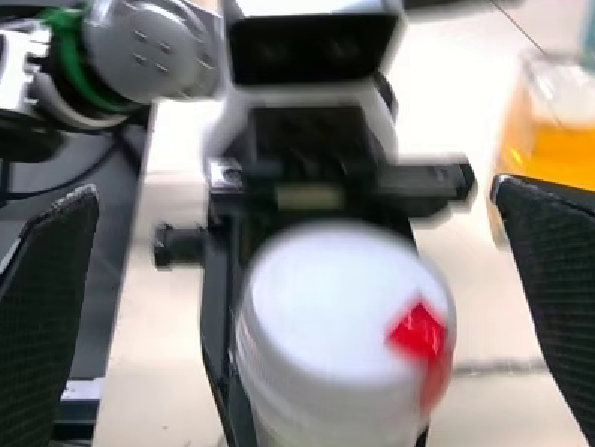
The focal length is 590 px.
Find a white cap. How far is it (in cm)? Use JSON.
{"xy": [334, 283], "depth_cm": 10.2}
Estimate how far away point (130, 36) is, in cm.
27.4
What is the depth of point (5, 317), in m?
0.066
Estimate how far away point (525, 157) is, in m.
0.345
